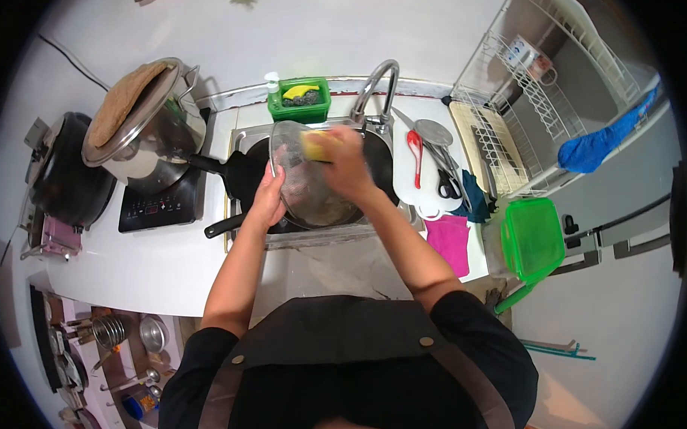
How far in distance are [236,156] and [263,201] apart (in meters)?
0.218

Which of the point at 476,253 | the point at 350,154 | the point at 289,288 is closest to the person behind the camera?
the point at 350,154

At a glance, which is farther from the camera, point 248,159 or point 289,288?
point 248,159

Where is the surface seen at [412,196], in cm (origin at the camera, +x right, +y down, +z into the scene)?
(16.9, -4.5, 54.6)

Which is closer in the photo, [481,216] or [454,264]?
[454,264]

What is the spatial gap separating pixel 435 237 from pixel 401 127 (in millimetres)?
316

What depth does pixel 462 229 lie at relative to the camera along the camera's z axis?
1.727 feet

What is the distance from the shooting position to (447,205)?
0.534 metres

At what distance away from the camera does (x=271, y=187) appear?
0.396 meters

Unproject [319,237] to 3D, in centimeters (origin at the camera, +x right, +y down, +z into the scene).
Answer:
(-5.3, 5.1, 50.1)

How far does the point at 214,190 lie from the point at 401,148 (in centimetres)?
49.6

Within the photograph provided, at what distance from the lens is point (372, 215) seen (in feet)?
1.209

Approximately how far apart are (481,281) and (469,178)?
115.8 cm

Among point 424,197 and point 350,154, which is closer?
point 350,154

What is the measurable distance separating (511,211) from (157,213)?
2.634 feet

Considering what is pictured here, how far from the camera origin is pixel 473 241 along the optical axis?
20.61 inches

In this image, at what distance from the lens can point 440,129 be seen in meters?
0.586

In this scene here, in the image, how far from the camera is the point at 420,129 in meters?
0.564

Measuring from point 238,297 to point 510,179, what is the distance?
0.724 metres

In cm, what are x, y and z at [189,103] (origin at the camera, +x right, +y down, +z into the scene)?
(-33.6, -24.6, 37.7)

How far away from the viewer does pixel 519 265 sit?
368mm

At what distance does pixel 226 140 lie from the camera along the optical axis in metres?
0.558

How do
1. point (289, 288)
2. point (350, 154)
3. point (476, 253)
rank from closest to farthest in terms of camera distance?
point (350, 154)
point (289, 288)
point (476, 253)
